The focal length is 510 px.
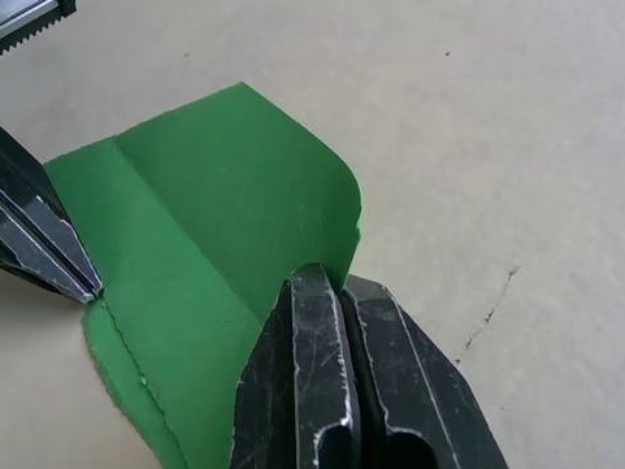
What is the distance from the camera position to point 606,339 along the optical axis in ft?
0.340

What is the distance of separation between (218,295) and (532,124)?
9.4cm

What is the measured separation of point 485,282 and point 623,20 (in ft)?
0.304

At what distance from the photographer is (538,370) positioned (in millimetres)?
104

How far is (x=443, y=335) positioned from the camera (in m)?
0.113

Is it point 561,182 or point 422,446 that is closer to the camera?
point 422,446

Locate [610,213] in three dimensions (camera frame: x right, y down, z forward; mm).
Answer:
(68, -5, 117)

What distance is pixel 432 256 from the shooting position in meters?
0.123

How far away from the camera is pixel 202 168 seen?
15.2 centimetres

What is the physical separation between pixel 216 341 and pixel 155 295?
0.027 metres

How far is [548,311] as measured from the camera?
11.0 centimetres

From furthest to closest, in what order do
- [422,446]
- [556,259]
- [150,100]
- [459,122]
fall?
[150,100], [459,122], [556,259], [422,446]

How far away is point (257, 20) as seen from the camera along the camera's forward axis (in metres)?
0.199

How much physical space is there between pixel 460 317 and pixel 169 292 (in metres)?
0.075

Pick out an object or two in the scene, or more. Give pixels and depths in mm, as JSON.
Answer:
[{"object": "sheet", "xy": [204, 228], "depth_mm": 143}]

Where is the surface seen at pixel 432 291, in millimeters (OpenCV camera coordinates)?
(27, 13, 119)

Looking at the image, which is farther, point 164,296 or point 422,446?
point 164,296

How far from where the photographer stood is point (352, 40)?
0.575 ft
